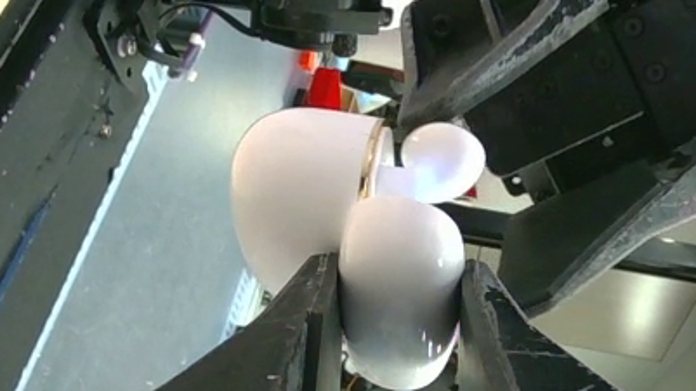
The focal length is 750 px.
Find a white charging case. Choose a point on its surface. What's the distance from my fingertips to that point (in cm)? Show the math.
Where the fingertips would meet: pixel (395, 278), depth ≈ 14.9 cm
White charging case: pixel (398, 304), depth ≈ 12.6 cm
Forward = object depth - fingertip depth = 12.6 - 14.9 = -2.3 cm
Right of the fingertips ≈ 0.0 cm
Down from the fingertips ≈ 0.2 cm
Distance = √(forward² + right² + down²) = √((-2.3)² + 0.0² + 0.2²) = 2.3 cm
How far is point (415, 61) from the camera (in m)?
0.192
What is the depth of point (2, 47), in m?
0.374
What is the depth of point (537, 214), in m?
0.208
